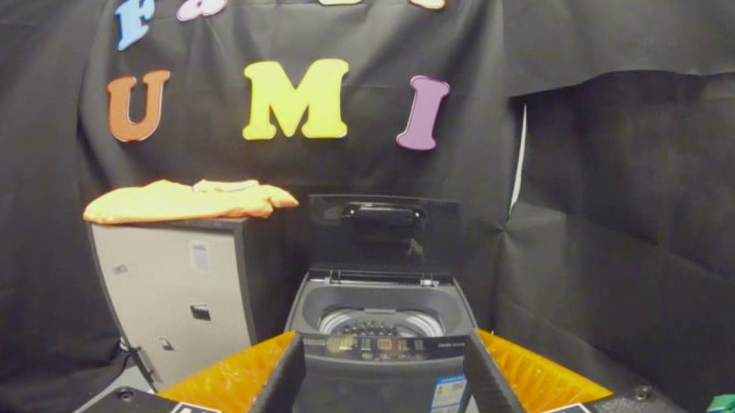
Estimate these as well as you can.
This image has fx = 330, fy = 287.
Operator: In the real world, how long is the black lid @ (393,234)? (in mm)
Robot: 372 millimeters
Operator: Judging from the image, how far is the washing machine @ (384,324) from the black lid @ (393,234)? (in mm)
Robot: 261 millimeters
